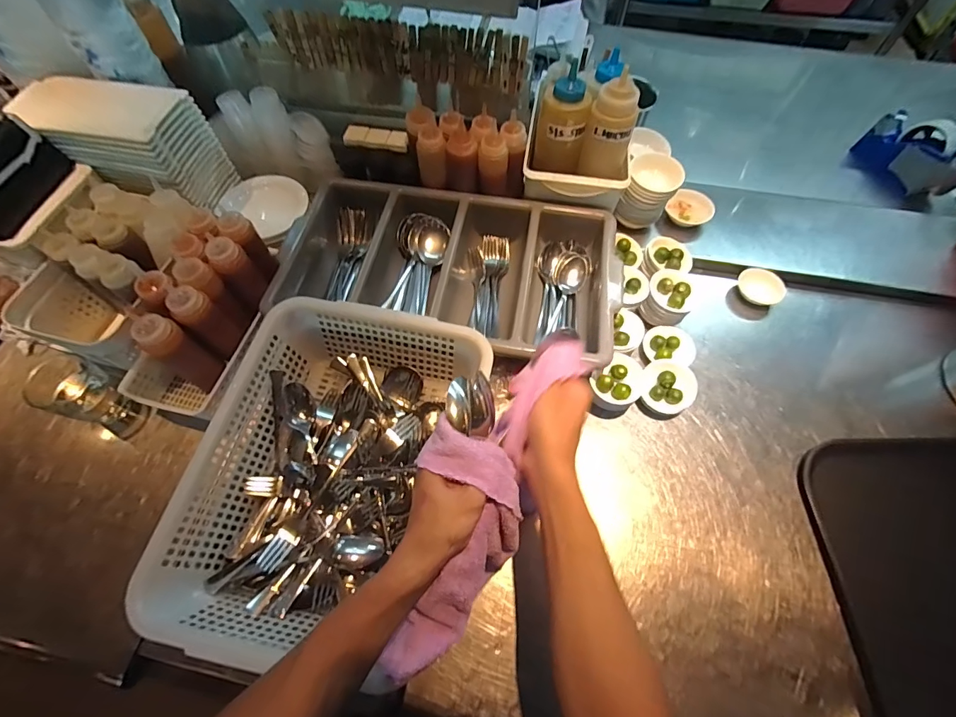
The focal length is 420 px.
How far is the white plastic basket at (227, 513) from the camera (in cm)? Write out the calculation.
Edge pixels: (400, 312), (169, 646)
Physical span ~ 49.6 cm
Apparent span = sqrt((400 - 169)**2 + (646 - 312)**2) = 406 px
Distance = focal length * physical span / apparent span = 420 * 49.6 / 406 = 51.3 cm
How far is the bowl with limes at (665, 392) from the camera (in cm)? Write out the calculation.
Edge pixels: (666, 359), (666, 419)
Physical span ~ 8.7 cm
Apparent span = 419 - 359 = 60 px
Distance = focal length * physical span / apparent span = 420 * 8.7 / 60 = 60.9 cm
